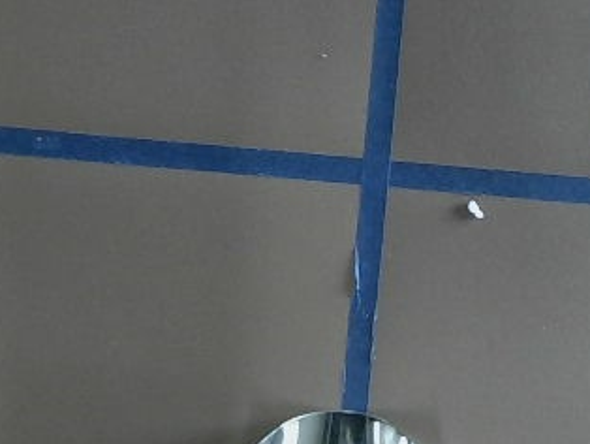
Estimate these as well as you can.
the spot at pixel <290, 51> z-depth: 323 millimetres
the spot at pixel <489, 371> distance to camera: 316 millimetres
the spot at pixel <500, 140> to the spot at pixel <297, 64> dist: 80 millimetres
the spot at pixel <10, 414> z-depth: 332 millimetres
